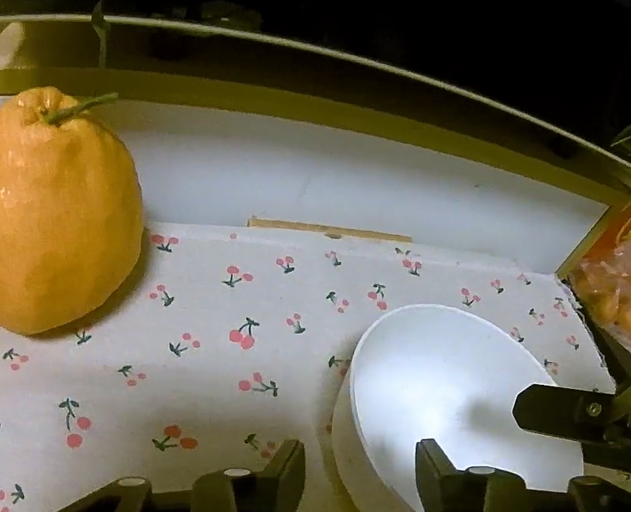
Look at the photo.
[request] Judging from the image, how far is point (454, 102) from point (154, 482) (inches)?
[reply] about 10.7 inches
[request] If I'm looking through this camera, how far away is point (203, 411) (inches)?
[reply] about 7.3 inches
[request] What depth would a depth sensor at the camera report for point (98, 54) (inches)?
[reply] about 8.6 inches
[request] What's the depth of point (172, 223) in this frame (inches)?
[reply] about 10.3 inches
[request] Is the camera closer to point (365, 92) than to point (154, 482)? True or false?
[reply] false
[request] Give the depth of point (358, 484) relative to the camera. In inches, please.
[reply] about 6.0 inches
[request] I'd like the distance from the camera to point (454, 102). In inches, please.
[reply] about 11.6 inches
